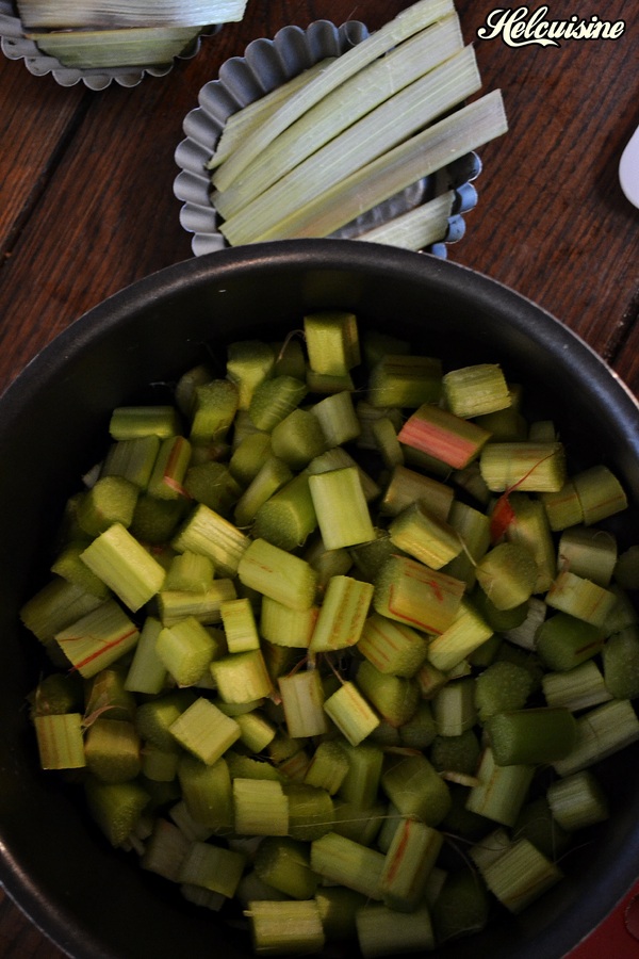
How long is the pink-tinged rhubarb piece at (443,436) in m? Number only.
0.026
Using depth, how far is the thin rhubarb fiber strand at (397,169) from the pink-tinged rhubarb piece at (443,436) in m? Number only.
0.103
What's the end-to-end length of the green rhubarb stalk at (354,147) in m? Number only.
0.105
